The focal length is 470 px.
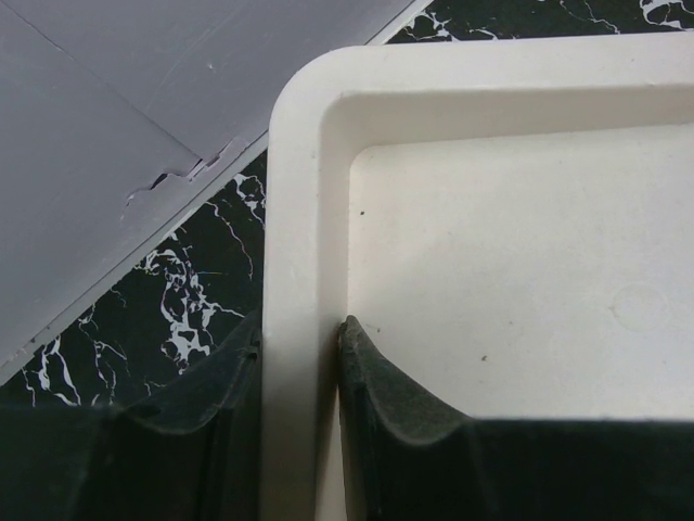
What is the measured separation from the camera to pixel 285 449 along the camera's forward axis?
0.359 feet

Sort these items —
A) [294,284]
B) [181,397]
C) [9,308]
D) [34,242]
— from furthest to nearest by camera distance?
1. [9,308]
2. [34,242]
3. [294,284]
4. [181,397]

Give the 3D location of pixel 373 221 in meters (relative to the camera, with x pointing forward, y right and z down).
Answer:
(0.153, 0.008, -0.012)

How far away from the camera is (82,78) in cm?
28.9

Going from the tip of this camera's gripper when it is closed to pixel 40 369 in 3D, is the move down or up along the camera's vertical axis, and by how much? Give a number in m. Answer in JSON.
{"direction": "down", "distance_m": 0.092}

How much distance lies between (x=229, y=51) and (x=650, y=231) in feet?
1.020

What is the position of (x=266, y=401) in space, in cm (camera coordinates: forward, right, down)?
(11.2, -2.0, 3.4)

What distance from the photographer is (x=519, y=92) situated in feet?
0.417

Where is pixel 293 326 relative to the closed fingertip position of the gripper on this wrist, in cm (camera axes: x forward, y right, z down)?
(-3.2, 0.1, -0.3)

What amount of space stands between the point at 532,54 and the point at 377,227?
0.064 m

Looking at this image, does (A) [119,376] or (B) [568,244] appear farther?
(A) [119,376]

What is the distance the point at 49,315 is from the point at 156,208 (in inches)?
6.37

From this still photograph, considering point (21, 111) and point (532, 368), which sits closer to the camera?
point (532, 368)

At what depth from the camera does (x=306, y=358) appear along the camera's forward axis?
11.4cm

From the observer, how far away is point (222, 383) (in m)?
0.087

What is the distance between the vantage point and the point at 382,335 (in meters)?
0.147

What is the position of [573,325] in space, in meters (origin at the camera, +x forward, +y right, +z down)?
(0.138, 0.064, 0.018)

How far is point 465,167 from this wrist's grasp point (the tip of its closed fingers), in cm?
7.0

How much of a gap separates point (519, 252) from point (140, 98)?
299 millimetres

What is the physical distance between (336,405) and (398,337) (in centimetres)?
2.9

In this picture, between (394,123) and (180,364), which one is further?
(180,364)

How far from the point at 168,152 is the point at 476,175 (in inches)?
12.54

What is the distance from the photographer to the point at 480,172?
149 mm

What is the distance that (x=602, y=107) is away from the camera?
134 mm

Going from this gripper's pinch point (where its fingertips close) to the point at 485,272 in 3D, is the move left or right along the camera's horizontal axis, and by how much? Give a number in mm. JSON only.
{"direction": "right", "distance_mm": 56}

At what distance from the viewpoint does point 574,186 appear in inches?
5.64

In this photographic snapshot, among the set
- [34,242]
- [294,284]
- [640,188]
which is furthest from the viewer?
[34,242]
